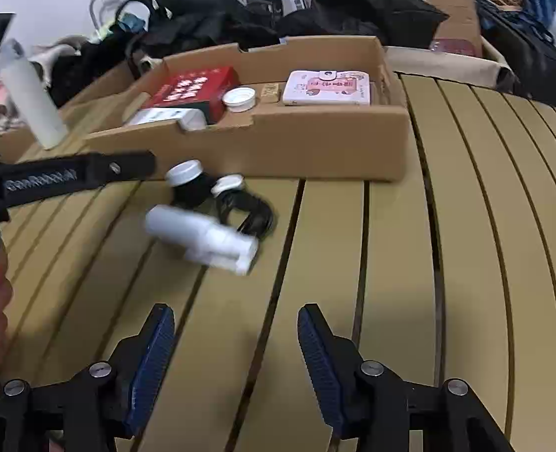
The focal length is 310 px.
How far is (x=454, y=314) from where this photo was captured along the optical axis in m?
0.177

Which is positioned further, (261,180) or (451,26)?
(451,26)

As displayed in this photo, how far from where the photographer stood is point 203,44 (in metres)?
0.538

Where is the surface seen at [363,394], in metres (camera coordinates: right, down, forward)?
(0.024, 0.044, 0.070)

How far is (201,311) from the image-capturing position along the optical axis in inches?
8.07

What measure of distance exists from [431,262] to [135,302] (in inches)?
8.96

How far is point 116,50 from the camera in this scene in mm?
641

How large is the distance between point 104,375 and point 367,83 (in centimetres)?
38.0

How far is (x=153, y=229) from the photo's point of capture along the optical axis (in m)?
0.232

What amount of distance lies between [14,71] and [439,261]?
2.023 ft

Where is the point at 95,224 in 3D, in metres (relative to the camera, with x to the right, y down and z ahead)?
(-0.190, -0.002, 0.280)

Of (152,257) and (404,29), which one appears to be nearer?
(152,257)

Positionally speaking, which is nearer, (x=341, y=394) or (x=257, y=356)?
(x=341, y=394)

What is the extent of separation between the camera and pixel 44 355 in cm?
18.8

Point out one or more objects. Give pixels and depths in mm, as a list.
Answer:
- slatted tan table (490, 242): 206 mm

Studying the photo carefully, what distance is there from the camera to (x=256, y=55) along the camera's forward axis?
0.374 m

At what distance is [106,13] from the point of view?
0.827m
